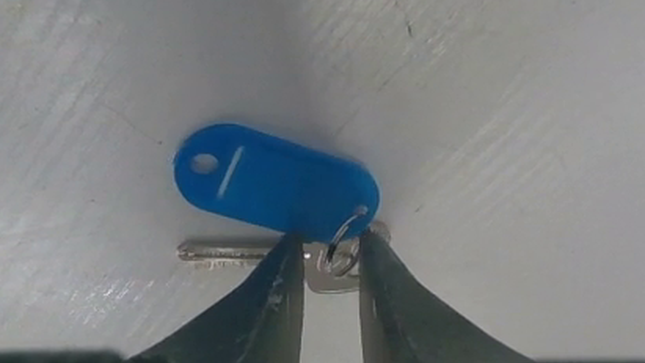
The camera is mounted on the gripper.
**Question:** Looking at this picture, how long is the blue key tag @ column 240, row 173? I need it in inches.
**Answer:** Approximately 2.0 in.

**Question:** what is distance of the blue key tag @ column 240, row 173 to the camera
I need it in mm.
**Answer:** Approximately 137 mm.

